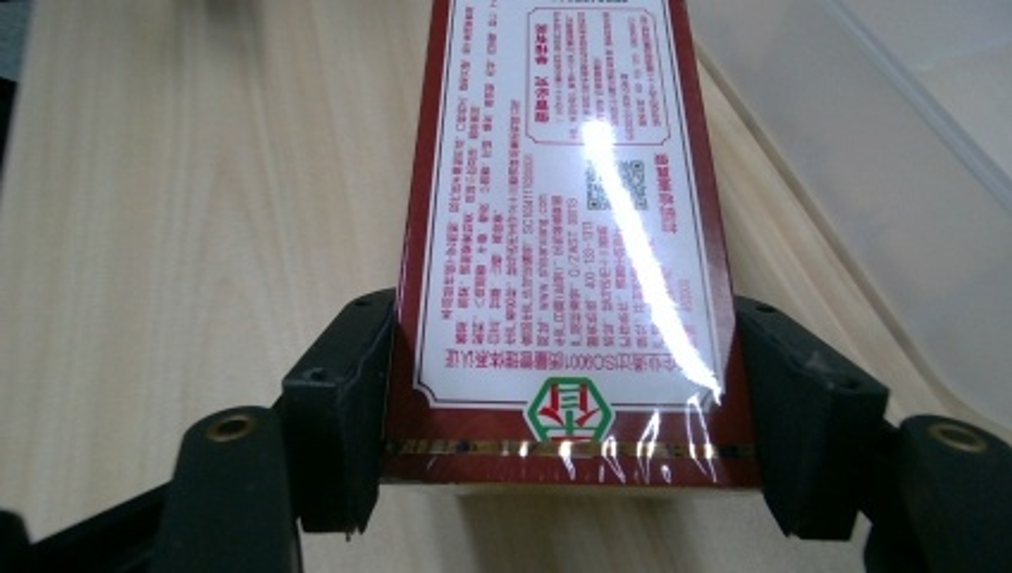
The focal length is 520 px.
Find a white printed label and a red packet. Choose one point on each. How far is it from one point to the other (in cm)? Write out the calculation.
White printed label: pixel (566, 292), depth ~ 8.0 cm
Red packet: pixel (566, 376), depth ~ 7.6 cm
Gap in the image plane ~ 1.2 cm
Depth gap = 8.0 - 7.6 = 0.4 cm
Total distance = sqrt(gap in the image plane**2 + depth gap**2) = sqrt(1.2**2 + 0.4**2) = 1.3 cm
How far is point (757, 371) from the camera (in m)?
0.074
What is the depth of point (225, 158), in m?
0.169
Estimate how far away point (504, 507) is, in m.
0.117
